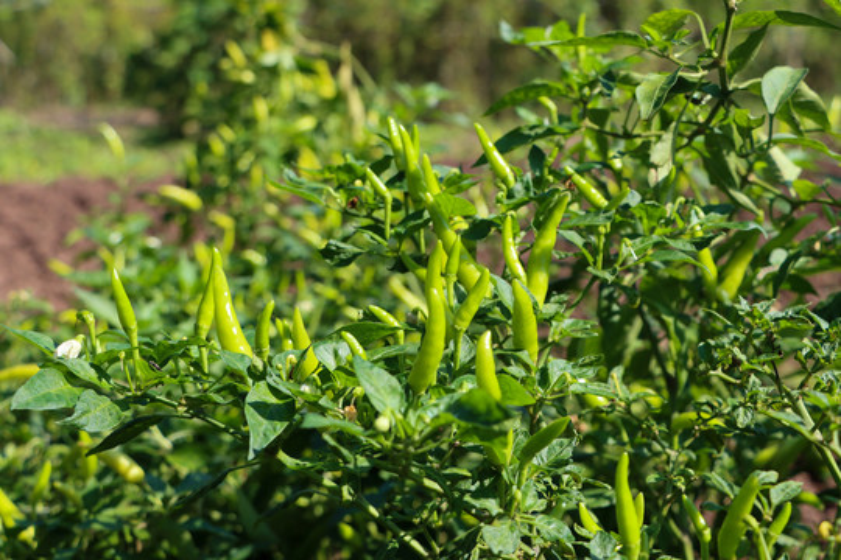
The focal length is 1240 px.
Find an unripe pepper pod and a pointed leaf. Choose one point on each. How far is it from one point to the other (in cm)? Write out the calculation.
Unripe pepper pod: pixel (545, 249), depth ≈ 62.9 cm
Pointed leaf: pixel (128, 431), depth ≈ 61.9 cm
Gap in the image plane ≈ 22.8 cm
Depth gap = 62.9 - 61.9 = 1.0 cm
Straight-line distance = sqrt(gap in the image plane^2 + depth gap^2) = sqrt(22.8^2 + 1.0^2) = 22.8 cm
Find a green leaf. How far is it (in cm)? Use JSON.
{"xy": [605, 41], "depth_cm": 67.3}
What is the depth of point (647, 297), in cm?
72.9
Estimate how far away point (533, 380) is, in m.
0.596
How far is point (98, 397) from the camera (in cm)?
57.1
